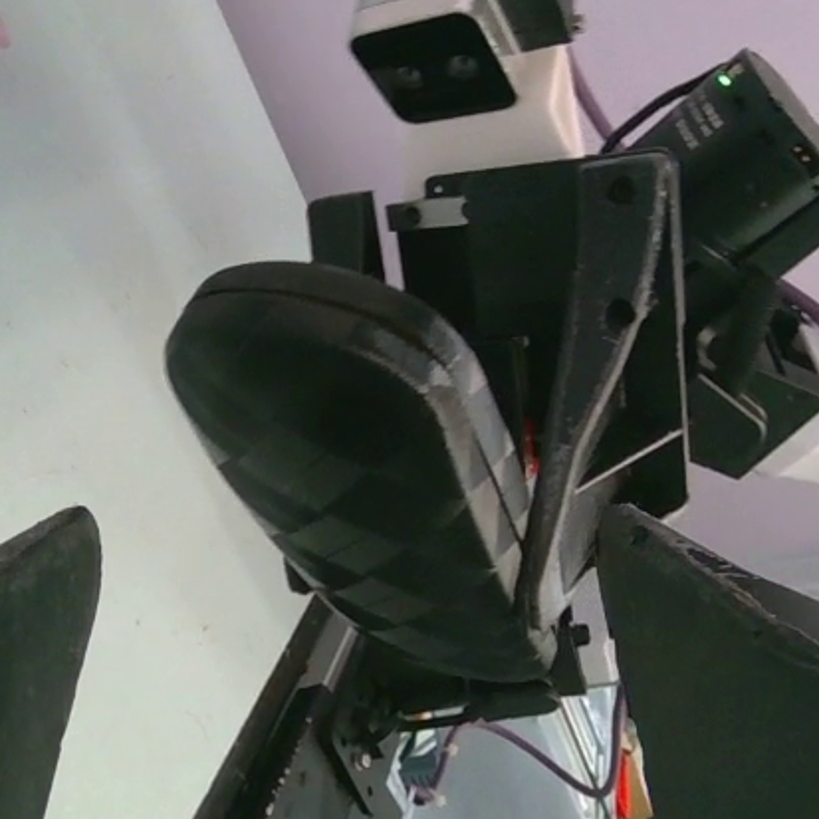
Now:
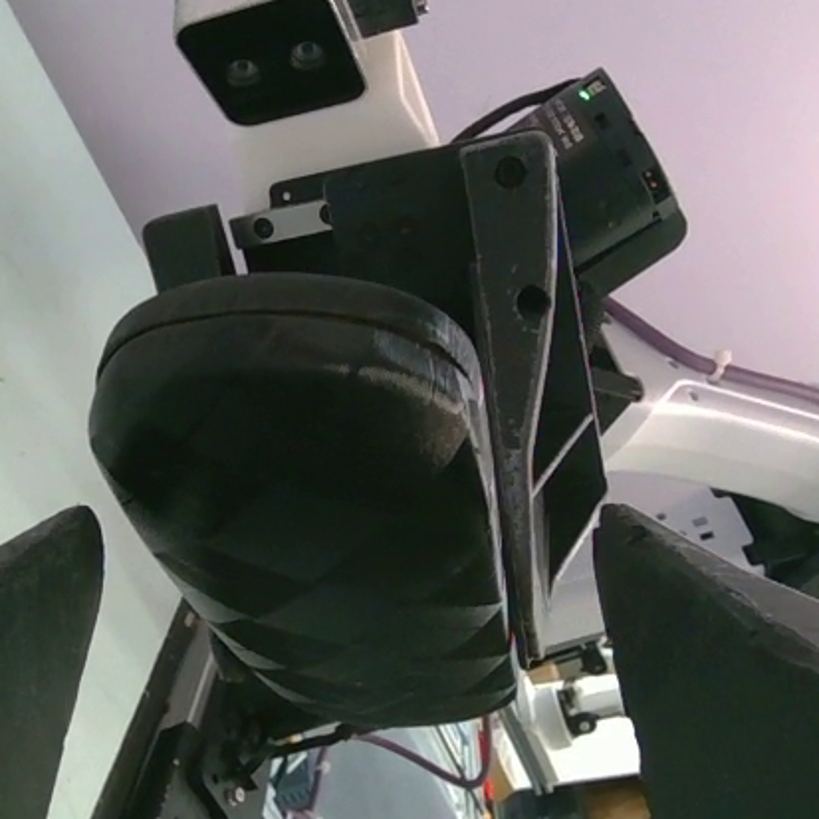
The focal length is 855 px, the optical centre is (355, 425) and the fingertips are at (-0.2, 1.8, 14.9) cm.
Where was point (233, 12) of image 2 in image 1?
[397, 27]
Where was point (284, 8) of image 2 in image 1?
[441, 26]
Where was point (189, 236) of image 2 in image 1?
[343, 218]
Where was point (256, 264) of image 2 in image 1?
[405, 247]
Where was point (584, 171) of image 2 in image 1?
[726, 155]
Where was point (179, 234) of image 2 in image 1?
[336, 215]
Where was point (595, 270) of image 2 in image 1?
[763, 252]
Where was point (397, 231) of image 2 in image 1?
[522, 232]
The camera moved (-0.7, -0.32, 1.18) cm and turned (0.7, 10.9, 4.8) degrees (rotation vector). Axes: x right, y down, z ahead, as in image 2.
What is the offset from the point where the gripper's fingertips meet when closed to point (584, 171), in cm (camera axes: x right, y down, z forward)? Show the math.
Same point in image 1: (726, 155)
Lens distortion: too large to triangulate
Depth by eye ≈ 28.2 cm
Right of the camera = (x - centre x) · depth / focal length = (584 - 355) · 28.2 / 855 = 7.6 cm
Down from the camera = (y - centre y) · depth / focal length = (171 - 425) · 28.2 / 855 = -8.4 cm
Offset = (right, down, depth) - fingertips = (7.6, -8.4, 28.2) - (-0.2, 1.8, 14.9) = (7.8, -10.2, 13.3) cm
Between the fingers? no
